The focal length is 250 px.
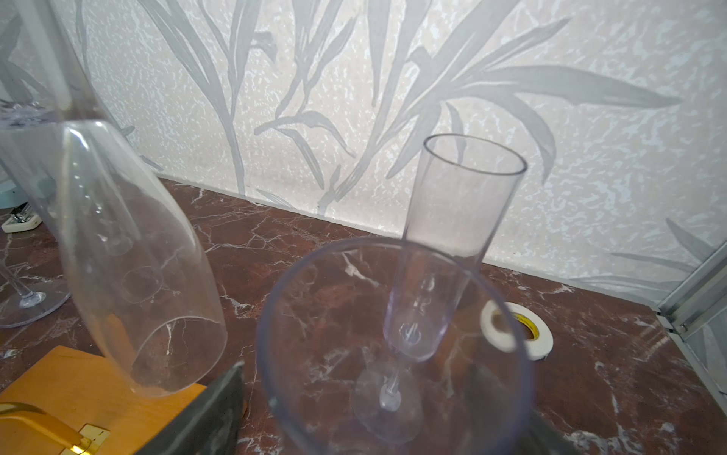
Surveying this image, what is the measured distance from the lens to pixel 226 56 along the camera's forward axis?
45.3 centimetres

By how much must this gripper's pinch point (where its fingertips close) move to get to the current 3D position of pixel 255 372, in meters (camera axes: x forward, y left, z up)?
(0.182, 0.105, -0.095)

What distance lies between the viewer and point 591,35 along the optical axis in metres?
0.29

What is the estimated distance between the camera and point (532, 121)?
1.162 ft

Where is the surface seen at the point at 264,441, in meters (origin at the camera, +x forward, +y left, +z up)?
(0.230, 0.081, -0.179)

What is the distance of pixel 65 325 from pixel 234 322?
19.9cm

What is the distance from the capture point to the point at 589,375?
29.2cm

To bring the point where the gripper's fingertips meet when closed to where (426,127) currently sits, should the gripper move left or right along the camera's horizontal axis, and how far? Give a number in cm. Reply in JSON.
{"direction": "right", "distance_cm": 11.5}

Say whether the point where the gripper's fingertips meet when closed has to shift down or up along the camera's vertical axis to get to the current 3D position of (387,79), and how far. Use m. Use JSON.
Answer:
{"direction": "up", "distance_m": 0.264}

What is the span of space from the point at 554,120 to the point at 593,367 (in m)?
0.29

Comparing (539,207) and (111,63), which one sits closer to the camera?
(539,207)

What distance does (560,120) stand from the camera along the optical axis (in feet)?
1.13

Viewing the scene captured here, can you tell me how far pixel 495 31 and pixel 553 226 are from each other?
0.932ft

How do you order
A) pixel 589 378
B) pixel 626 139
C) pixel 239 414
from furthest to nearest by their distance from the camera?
pixel 626 139 → pixel 589 378 → pixel 239 414

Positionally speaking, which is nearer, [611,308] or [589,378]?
[589,378]

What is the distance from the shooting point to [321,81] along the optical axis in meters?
0.42

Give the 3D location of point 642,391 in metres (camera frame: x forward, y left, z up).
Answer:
(0.281, -0.318, -0.167)

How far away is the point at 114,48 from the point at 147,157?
0.733ft

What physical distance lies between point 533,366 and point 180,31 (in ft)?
2.39

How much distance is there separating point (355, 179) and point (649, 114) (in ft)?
1.32

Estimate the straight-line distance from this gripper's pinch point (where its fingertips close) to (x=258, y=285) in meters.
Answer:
0.31

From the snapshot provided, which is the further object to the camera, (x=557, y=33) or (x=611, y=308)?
(x=611, y=308)

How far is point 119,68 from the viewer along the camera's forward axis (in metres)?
0.54

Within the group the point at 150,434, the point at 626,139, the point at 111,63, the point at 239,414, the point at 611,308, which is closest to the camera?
the point at 239,414

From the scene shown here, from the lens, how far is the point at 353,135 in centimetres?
45.0

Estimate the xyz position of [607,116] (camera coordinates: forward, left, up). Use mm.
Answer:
(325, -323, 134)

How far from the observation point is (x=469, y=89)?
360 millimetres
